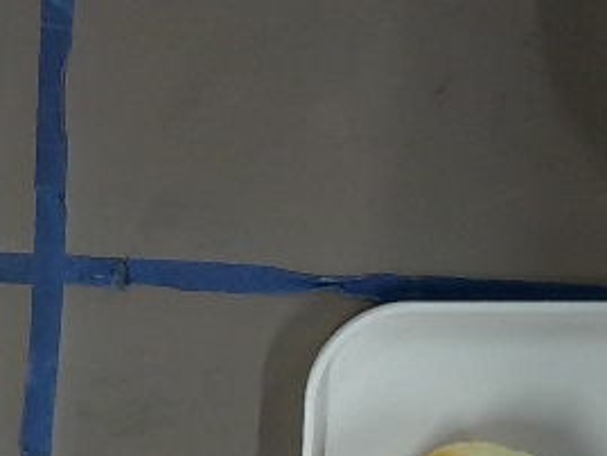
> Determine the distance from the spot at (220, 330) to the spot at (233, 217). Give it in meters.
0.038 m
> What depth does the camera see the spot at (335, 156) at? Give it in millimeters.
347 mm
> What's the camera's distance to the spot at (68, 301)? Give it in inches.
13.2 in
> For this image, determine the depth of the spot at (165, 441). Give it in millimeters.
348 mm
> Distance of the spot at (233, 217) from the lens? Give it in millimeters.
343 mm
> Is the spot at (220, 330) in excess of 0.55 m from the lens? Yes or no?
No
